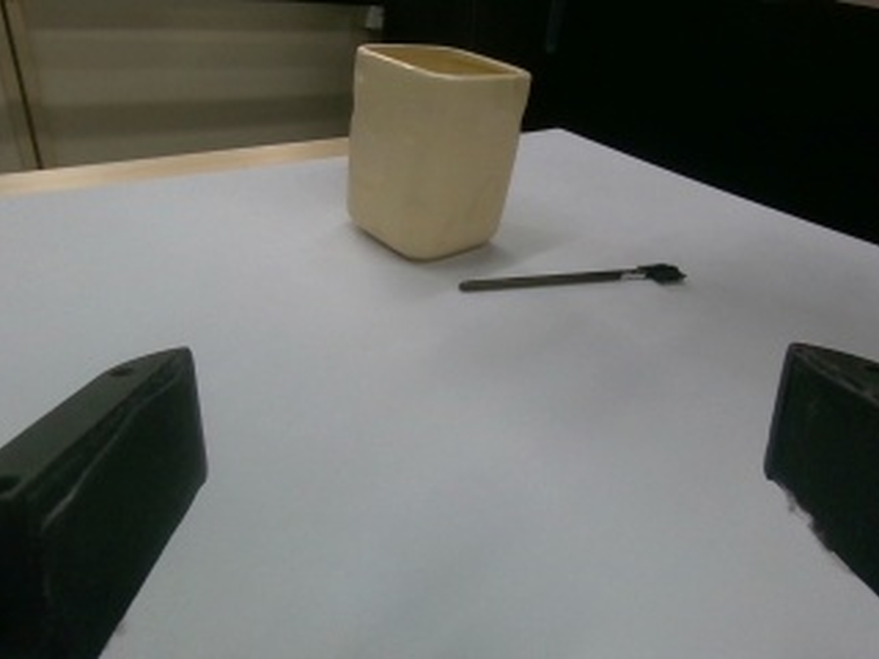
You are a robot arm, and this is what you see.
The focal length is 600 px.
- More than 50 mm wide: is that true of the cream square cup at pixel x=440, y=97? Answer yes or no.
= yes
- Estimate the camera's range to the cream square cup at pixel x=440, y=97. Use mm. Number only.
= 308
